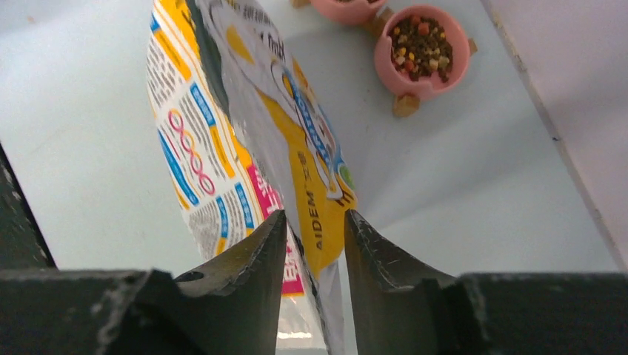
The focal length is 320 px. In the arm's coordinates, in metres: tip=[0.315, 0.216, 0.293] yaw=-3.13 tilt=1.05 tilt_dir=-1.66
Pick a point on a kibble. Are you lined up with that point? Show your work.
Kibble: pixel (421, 55)
Going straight down, the gripper lands at: (277, 223)
Offset right in the image: about 0.191 m
Offset up in the image: about 0.232 m
Image right, in the arm's axes = (cos(yaw), sin(yaw)) = (cos(-3.13), sin(-3.13)) = (-1.000, -0.012)
Image up, in the arm's axes = (-sin(yaw), cos(yaw)) = (0.012, -1.000)
Move = offset right * image right + offset up * image up = 0.191 * (-1.000, -0.012) + 0.232 * (0.012, -1.000) = (-0.188, -0.234) m
Goal = tip + move = (0.315, 0.216) + (-0.188, -0.234) = (0.127, -0.018) m
Length of the move = sqrt((-0.188)^2 + (-0.234)^2) = 0.300 m
Lined up (within 0.02 m)? 0.300 >= 0.02, so no
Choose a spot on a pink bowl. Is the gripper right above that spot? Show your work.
Pink bowl: pixel (428, 88)
Going straight down, the gripper lands at: (277, 223)
Offset right in the image: about 0.184 m
Offset up in the image: about 0.173 m
Image right, in the arm's axes = (cos(yaw), sin(yaw)) = (cos(-3.13), sin(-3.13)) = (-1.000, -0.012)
Image up, in the arm's axes = (-sin(yaw), cos(yaw)) = (0.012, -1.000)
Move = offset right * image right + offset up * image up = 0.184 * (-1.000, -0.012) + 0.173 * (0.012, -1.000) = (-0.182, -0.175) m
Goal = tip + move = (0.315, 0.216) + (-0.182, -0.175) = (0.133, 0.041) m
Length of the move = sqrt((-0.182)^2 + (-0.175)^2) = 0.252 m
Lined up (within 0.02 m)? 0.252 >= 0.02, so no
